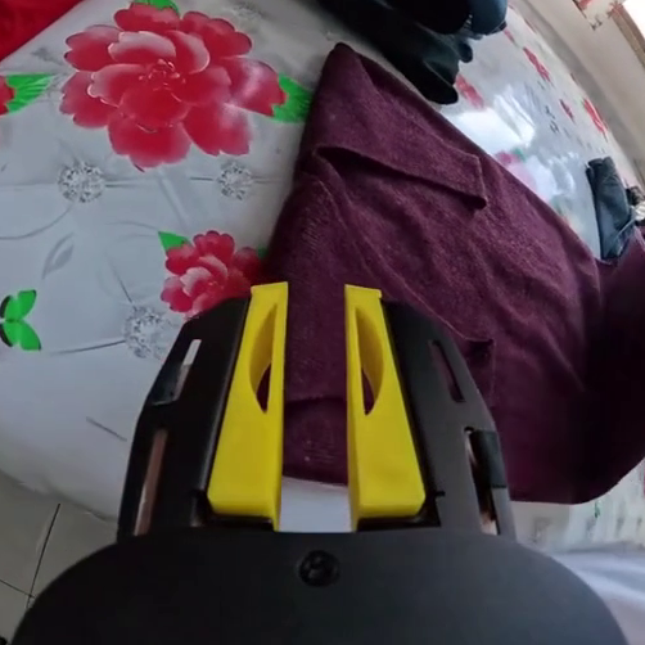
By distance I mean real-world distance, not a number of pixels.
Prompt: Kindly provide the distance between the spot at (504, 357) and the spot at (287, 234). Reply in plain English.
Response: 25.9 cm or so.

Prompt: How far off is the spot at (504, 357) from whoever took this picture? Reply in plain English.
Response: 35.3 cm from the camera.

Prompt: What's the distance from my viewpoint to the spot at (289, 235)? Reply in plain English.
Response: It's about 25.1 cm away.

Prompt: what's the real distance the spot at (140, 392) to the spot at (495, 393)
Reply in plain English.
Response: ~31.1 cm

